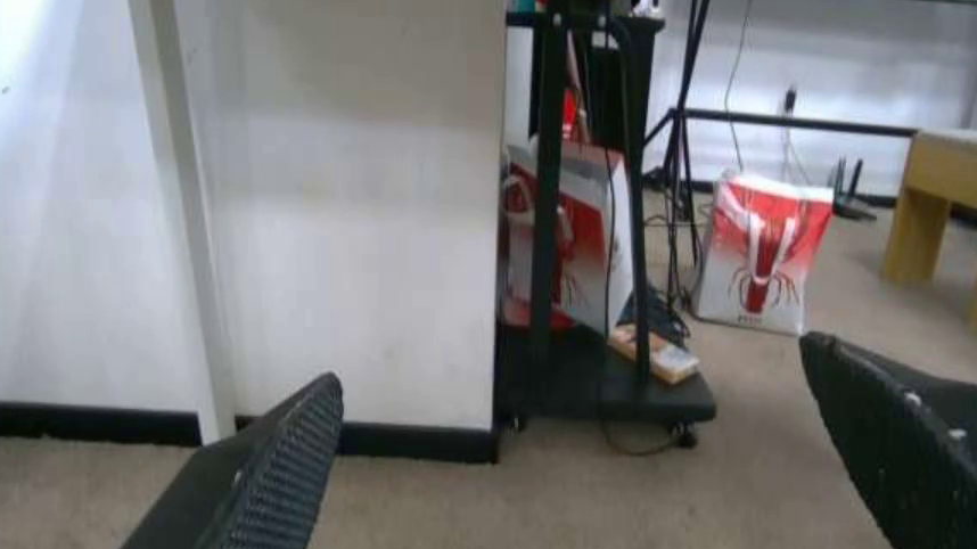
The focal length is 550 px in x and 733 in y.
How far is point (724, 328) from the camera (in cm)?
153.3
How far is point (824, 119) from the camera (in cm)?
291.6
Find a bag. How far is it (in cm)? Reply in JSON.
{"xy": [766, 228], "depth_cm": 145.0}
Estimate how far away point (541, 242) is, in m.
0.992
